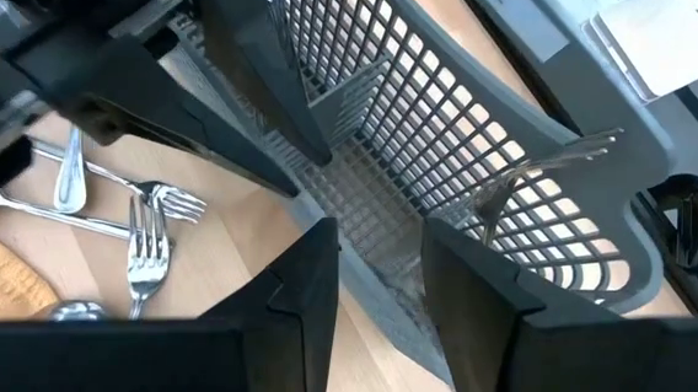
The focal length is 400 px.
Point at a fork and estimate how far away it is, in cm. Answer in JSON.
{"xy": [149, 242], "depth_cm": 28.4}
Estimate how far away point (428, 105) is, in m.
0.217
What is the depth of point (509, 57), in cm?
36.7
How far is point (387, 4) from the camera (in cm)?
20.5
